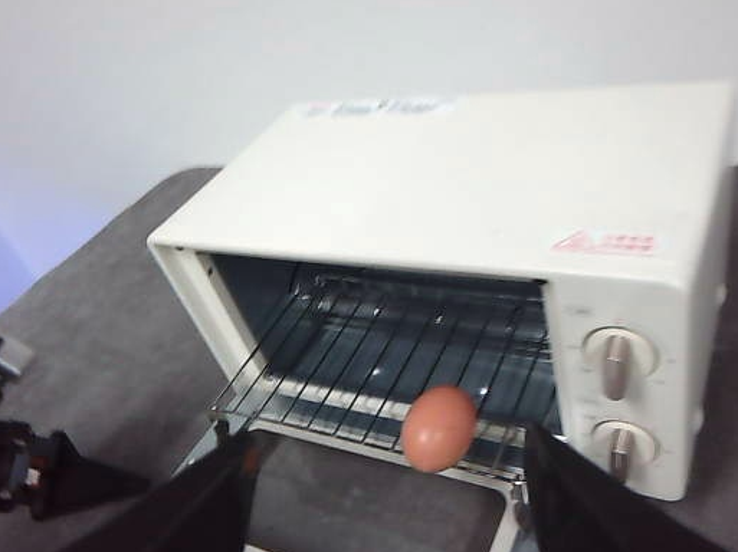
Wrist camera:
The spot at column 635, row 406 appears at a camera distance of 35.5 centimeters.
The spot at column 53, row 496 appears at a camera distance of 48.3 centimeters.
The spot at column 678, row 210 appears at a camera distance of 33.4 centimeters.
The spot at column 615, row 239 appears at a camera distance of 33.0 centimeters.
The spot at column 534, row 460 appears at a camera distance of 11.1 centimeters.
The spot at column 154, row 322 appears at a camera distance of 75.5 centimeters.
